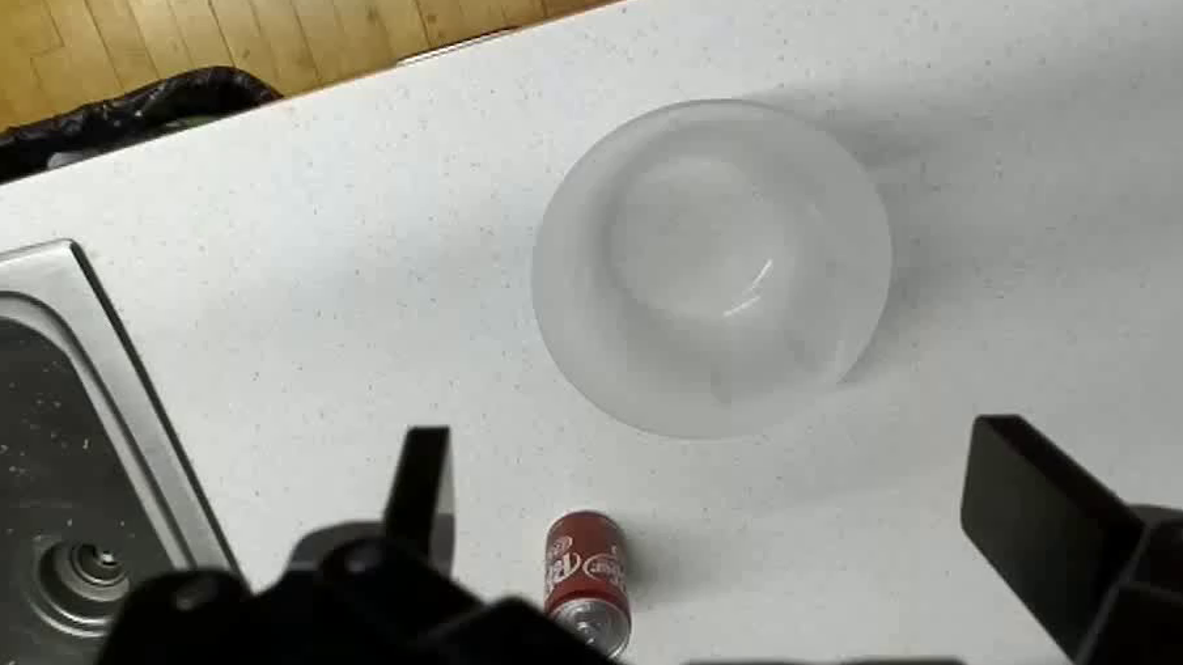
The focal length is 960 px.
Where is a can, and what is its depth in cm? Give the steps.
Pixel: (586, 558)
Endpoints: (545, 583), (626, 583)
Size in pixels = 626 − 545 = 81 px
True size ≈ 5.3 cm
Distance = focal length × true size / size in pixels = 960 × 5.3 / 81 = 62.8 cm
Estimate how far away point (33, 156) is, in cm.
96.9
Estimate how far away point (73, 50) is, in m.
1.406
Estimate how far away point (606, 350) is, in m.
0.584
